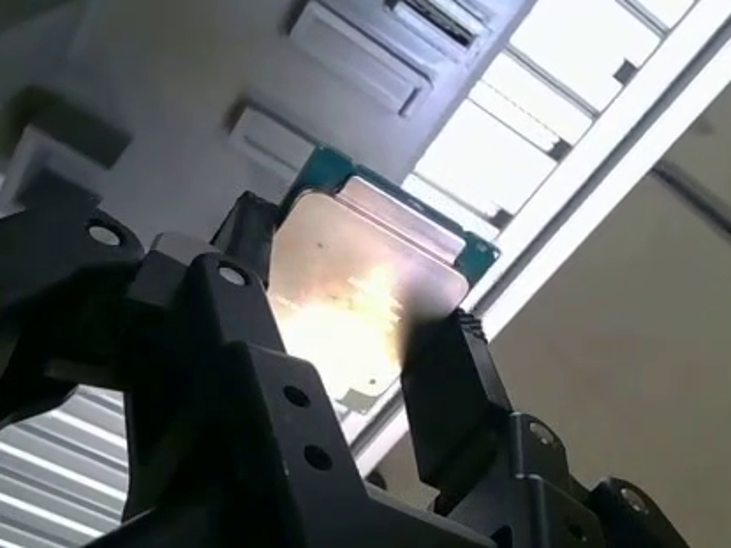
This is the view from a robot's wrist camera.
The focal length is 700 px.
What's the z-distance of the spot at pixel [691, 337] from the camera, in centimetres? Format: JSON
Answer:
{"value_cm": 137.1}
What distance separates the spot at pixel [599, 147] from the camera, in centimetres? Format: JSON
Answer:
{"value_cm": 31.5}
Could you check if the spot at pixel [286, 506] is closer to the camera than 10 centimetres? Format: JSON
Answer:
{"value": true}
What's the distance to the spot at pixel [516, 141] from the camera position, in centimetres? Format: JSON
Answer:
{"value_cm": 31.1}
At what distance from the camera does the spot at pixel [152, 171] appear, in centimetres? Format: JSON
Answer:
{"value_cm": 29.9}
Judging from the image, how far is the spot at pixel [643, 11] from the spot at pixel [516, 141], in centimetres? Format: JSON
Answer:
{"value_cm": 6.9}
